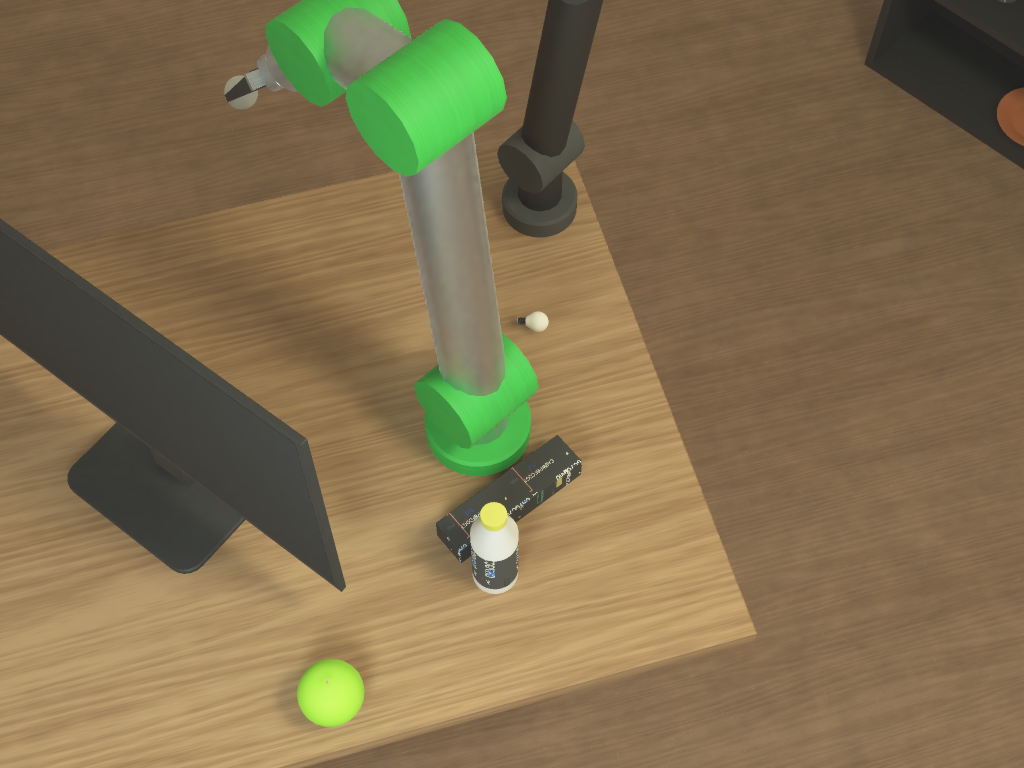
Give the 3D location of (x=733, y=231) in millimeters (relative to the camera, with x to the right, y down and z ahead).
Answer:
(439, -302, 2924)

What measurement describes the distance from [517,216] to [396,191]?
0.186m

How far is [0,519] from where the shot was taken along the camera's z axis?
1822 mm

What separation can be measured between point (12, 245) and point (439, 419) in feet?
1.782

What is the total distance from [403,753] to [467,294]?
43.39 inches

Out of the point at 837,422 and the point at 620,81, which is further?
the point at 620,81

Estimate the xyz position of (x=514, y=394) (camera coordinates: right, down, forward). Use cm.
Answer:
(0.3, 1.3, 175.8)

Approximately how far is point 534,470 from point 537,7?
1684 millimetres

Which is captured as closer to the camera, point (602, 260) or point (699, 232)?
point (602, 260)

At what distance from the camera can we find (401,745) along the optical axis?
2.420 metres

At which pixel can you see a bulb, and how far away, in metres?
[534,321], 1.934 metres

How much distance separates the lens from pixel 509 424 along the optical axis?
1.847 meters

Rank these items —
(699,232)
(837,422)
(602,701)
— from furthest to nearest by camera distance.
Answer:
1. (699,232)
2. (837,422)
3. (602,701)

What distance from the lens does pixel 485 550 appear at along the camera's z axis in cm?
166.8

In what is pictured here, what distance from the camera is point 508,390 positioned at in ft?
5.746

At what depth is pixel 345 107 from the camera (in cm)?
307.9

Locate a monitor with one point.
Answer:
(166, 419)

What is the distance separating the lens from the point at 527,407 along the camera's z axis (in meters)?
1.860

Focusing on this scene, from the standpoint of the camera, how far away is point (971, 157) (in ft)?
9.892
